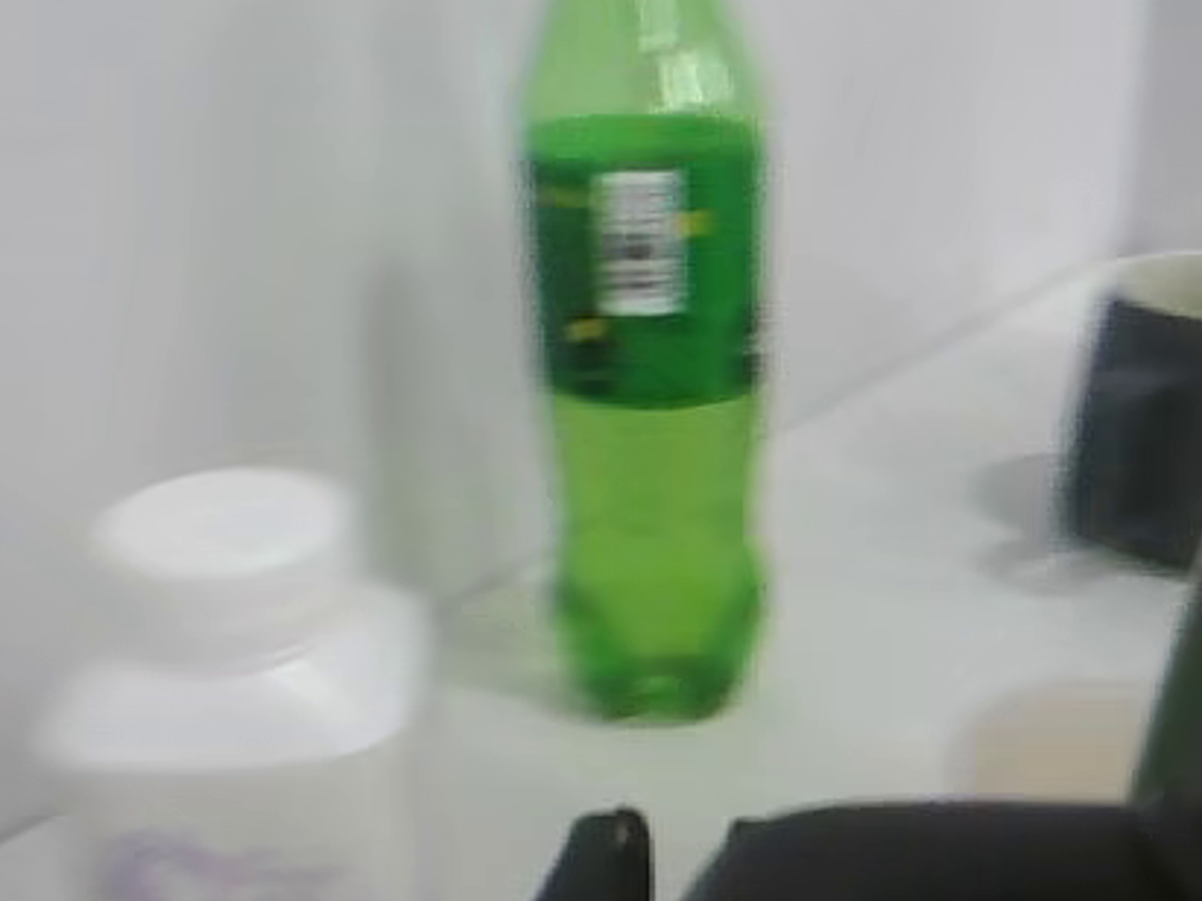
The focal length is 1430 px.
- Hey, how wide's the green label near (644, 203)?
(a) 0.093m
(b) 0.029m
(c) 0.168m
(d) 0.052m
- d
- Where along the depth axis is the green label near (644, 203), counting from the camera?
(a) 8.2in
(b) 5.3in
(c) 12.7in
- c
